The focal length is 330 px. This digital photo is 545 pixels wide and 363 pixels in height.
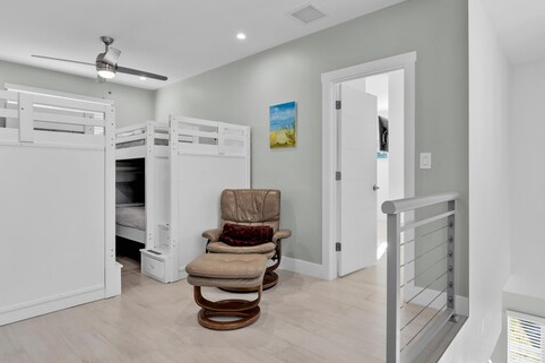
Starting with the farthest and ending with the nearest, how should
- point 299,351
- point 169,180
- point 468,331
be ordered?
point 169,180, point 468,331, point 299,351

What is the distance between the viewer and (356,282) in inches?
131

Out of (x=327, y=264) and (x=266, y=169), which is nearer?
(x=327, y=264)

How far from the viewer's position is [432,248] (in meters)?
2.68

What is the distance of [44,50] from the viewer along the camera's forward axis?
4.36 metres

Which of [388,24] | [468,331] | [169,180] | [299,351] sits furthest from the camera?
[169,180]

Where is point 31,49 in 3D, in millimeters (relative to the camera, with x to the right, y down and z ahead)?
(-2993, -1650, 4335)

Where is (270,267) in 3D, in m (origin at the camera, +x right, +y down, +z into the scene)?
(-0.01, 0.84, 3.27)

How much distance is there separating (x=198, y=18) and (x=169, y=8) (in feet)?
0.98

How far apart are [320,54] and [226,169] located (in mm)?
1663

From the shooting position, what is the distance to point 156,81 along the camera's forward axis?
570cm

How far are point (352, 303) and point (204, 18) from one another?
304 cm

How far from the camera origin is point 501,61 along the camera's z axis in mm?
3631

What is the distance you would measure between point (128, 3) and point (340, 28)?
202cm

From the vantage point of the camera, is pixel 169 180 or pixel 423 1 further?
pixel 169 180

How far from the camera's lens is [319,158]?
3.54 metres

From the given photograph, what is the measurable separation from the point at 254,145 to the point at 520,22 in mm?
3050

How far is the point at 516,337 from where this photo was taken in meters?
4.97

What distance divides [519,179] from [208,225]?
13.3ft

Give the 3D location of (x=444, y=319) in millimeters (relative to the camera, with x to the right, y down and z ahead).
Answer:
(1229, 980, 2313)

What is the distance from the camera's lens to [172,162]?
347cm

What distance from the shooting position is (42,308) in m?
2.65

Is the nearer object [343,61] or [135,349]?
[135,349]
